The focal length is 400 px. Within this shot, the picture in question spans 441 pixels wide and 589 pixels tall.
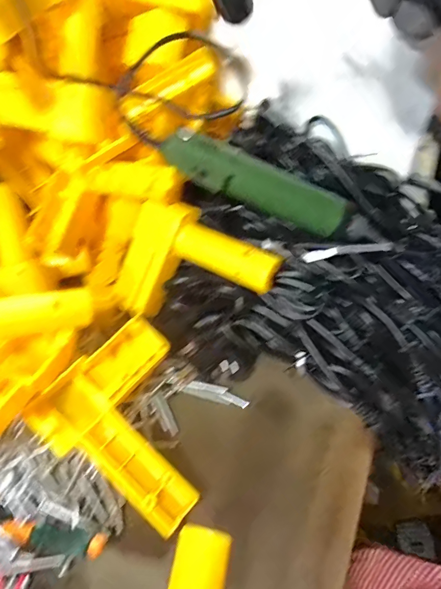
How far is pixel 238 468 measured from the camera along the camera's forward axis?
33.3 centimetres

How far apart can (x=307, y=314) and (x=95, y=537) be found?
0.799ft

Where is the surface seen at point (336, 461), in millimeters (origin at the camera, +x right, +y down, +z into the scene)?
(96, 138, 329)

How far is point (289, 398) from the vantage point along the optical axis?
37.4 centimetres

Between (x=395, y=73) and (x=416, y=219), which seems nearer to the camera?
(x=395, y=73)

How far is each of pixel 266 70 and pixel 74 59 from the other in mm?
203

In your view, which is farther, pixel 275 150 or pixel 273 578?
pixel 275 150

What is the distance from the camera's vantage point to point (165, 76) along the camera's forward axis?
14.25 inches

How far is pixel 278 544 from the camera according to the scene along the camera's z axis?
0.295m

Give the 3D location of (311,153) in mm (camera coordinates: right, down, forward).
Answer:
(94, -147, 415)

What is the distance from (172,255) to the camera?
0.378 meters

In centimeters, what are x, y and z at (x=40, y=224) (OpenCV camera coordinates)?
(-18.5, -7.1, 40.7)

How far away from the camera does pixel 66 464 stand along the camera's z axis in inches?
12.63

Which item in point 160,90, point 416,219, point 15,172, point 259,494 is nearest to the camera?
point 259,494

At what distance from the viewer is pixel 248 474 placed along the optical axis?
1.079 ft

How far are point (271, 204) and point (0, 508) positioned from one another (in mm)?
331

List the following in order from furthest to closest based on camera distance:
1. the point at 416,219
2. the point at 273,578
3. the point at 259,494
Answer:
the point at 416,219 → the point at 259,494 → the point at 273,578

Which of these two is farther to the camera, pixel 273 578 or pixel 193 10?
pixel 193 10

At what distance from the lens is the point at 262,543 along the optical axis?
0.295 m

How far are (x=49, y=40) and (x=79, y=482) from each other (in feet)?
1.174

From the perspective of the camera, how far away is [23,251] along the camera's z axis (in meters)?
0.388

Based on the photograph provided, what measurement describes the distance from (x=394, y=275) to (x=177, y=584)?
1.126 ft

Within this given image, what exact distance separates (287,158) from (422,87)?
141mm
